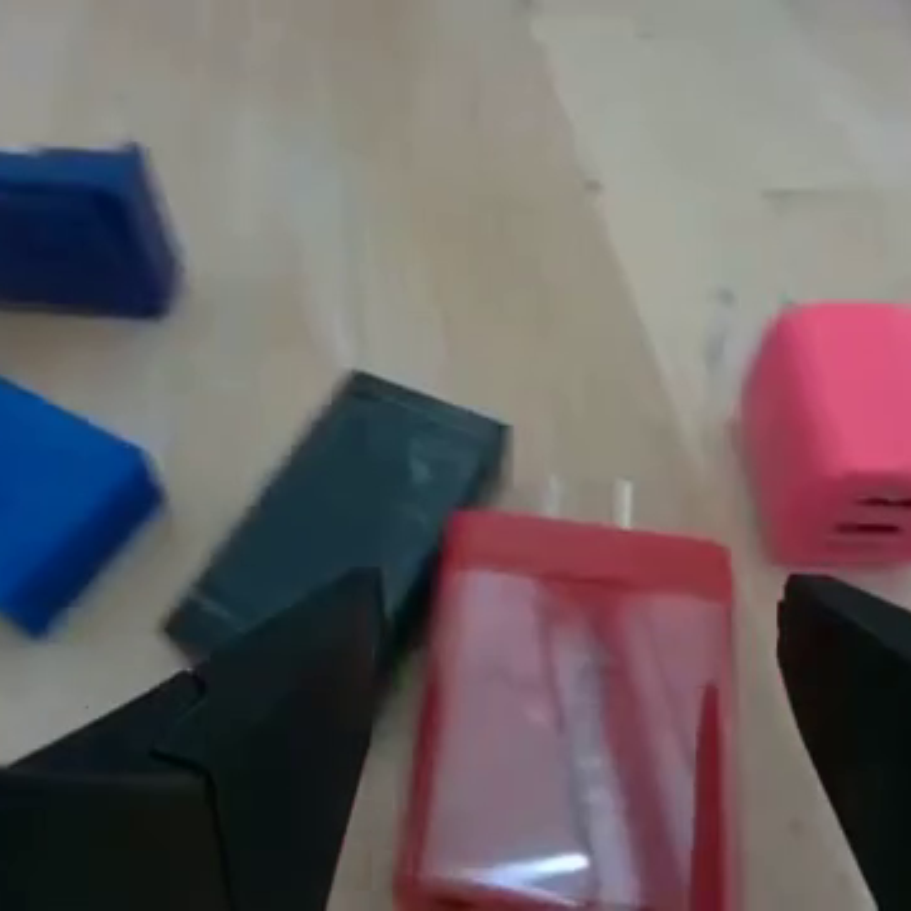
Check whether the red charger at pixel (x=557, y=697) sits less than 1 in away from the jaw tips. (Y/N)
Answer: Y
